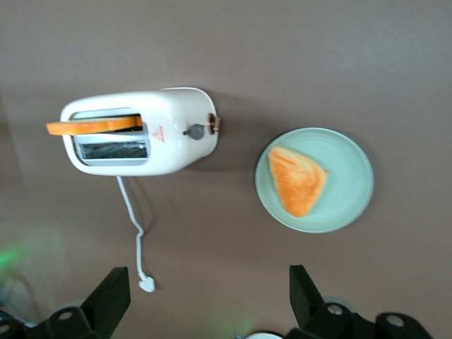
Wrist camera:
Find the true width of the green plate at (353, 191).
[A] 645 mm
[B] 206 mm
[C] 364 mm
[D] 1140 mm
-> B
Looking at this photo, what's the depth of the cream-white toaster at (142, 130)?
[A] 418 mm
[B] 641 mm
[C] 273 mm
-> A
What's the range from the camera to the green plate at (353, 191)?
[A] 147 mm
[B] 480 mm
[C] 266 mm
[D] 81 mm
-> B
